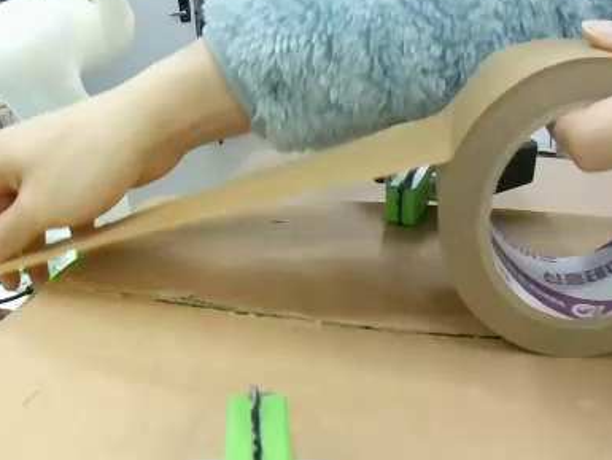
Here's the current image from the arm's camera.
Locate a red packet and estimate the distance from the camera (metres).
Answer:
I can't tell, because I don't see any red packet.
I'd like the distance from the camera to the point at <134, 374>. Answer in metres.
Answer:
In camera coordinates, the point at <134, 374> has a depth of 0.192m.
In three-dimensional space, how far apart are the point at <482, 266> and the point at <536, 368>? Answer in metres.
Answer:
The vector from the point at <482, 266> to the point at <536, 368> has a length of 0.044m.
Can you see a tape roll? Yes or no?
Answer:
Yes.
